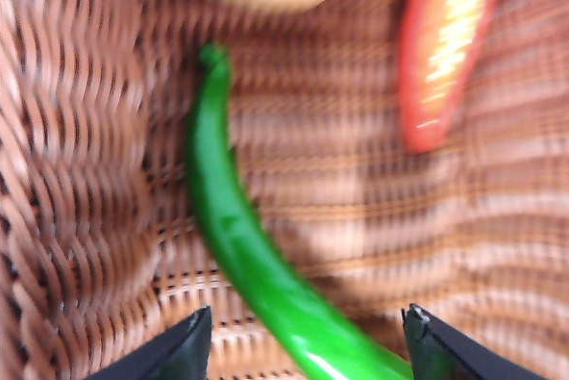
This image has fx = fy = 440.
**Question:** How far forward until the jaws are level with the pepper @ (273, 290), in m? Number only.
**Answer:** 0.019

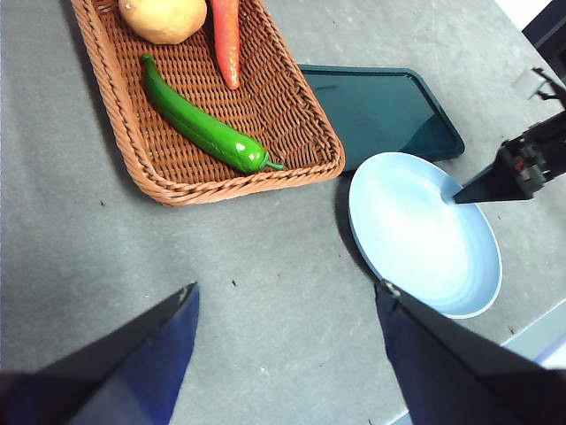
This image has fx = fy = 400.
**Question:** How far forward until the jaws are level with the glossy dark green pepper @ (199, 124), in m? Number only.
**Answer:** 0.240

